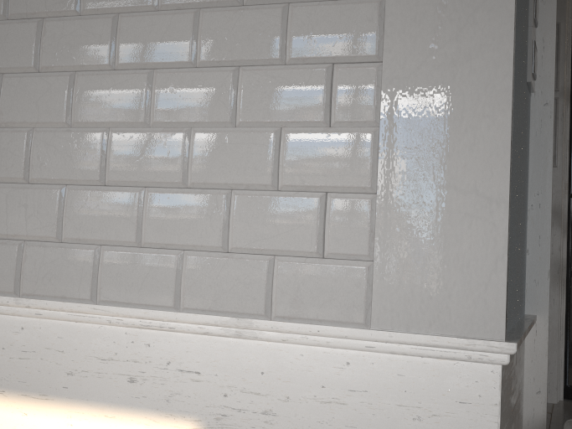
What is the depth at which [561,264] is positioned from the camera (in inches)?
146

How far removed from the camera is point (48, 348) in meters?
1.59

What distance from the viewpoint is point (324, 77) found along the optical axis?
1.36m

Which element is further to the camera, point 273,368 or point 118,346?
point 118,346

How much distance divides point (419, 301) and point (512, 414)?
0.37m

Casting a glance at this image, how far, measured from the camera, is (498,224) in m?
1.23

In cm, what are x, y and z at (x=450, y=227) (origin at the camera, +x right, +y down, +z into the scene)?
(28, 2, 126)

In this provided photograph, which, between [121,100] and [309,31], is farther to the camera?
[121,100]

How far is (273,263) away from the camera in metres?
1.38

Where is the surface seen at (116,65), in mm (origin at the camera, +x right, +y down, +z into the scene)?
(-348, -307, 1534)

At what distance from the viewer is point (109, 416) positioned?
152cm

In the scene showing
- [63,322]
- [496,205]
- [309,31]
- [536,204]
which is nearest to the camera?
[496,205]

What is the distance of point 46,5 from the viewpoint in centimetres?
161

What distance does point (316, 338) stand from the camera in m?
1.35

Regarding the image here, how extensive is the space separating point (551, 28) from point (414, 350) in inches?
37.2

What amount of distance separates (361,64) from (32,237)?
78 centimetres

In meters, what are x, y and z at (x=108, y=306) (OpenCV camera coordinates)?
(-0.35, 0.18, 1.51)

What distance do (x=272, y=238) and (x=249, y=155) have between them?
0.16 metres

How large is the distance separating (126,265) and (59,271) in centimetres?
16

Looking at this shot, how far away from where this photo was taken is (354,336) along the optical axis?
1314 millimetres

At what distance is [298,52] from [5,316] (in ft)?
2.78

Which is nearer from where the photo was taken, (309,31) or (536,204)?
(309,31)

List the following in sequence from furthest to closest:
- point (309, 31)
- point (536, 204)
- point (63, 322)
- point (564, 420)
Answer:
point (564, 420)
point (536, 204)
point (63, 322)
point (309, 31)
